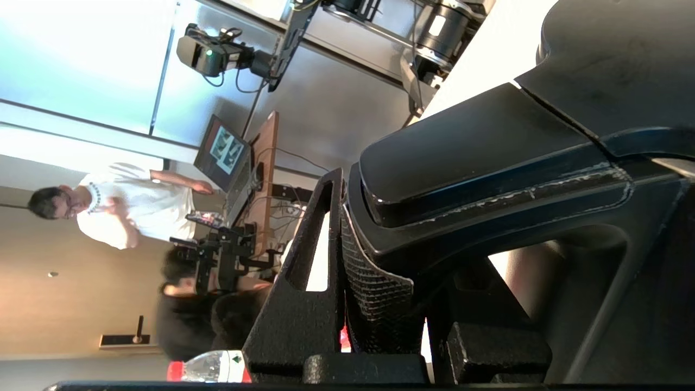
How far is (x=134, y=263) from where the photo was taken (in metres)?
2.324

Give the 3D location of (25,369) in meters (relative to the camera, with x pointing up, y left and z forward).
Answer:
(-0.857, 1.602, 1.752)

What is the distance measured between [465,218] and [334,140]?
1812mm

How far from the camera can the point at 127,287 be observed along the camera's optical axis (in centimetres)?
220.8

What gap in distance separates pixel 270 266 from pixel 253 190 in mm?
278

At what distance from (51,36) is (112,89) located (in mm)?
233

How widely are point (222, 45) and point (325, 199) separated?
1.062 metres

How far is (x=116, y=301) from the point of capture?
2127 mm

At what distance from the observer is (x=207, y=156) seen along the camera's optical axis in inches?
60.66

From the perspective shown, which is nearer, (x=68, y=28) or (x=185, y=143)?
(x=68, y=28)

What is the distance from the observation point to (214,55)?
0.934 metres

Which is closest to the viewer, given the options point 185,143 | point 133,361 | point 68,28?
point 68,28

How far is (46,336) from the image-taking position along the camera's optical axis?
186.5 cm

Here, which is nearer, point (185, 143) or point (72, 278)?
point (185, 143)

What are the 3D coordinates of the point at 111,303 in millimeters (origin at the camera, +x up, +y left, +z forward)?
(-635, 1418, 2106)

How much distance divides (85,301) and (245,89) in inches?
63.91

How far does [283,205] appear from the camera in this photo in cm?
152.9

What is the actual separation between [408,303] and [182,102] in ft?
5.356

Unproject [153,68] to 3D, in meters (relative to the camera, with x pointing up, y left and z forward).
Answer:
(0.506, 0.749, 1.366)

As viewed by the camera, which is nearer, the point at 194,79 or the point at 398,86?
the point at 194,79

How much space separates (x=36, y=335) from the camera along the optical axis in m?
1.852

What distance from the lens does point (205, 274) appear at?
1.371 metres

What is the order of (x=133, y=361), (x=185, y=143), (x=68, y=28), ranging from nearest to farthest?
(x=68, y=28) → (x=185, y=143) → (x=133, y=361)
